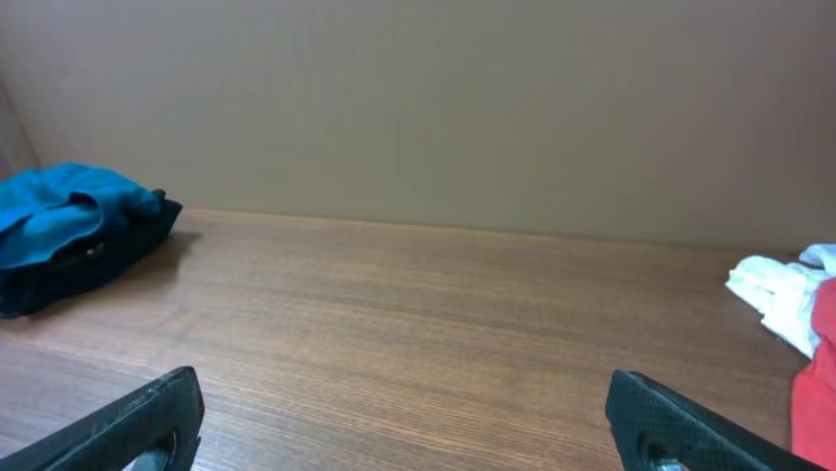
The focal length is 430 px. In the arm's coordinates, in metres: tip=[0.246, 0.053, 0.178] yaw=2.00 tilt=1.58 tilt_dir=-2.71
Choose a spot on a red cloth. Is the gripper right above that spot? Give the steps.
Red cloth: at (814, 386)
Going straight down, the gripper lands: below the picture
Error right in the picture ≈ 0.305 m
Error up in the picture ≈ 0.184 m
Picture right, in the arm's axes = (cos(yaw), sin(yaw)) = (cos(2.00), sin(2.00)) = (-0.416, 0.909)
Picture up, in the arm's axes = (-sin(yaw), cos(yaw)) = (-0.909, -0.416)
Move = error right × picture right + error up × picture up = 0.305 × (-0.416, 0.909) + 0.184 × (-0.909, -0.416) = (-0.294, 0.201) m
Goal = tip + move = (0.246, 0.053) + (-0.294, 0.201) = (-0.048, 0.254) m
Distance to move = √((-0.294)² + 0.201²) = 0.356 m
Lined up (within 0.02 m)? 0.356 ≥ 0.02, so no
